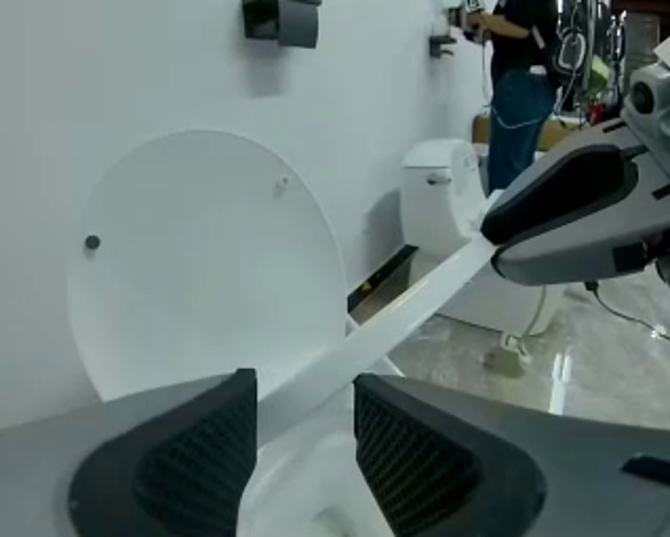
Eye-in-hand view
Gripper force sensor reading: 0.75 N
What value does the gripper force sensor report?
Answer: The gripper force sensor reports 0.75 N.
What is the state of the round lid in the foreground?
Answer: Raised open
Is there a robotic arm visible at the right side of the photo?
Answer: Yes, there is.
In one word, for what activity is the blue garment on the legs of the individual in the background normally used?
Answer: Wearing
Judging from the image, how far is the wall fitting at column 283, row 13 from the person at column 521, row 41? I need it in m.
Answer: ~1.135 metres.
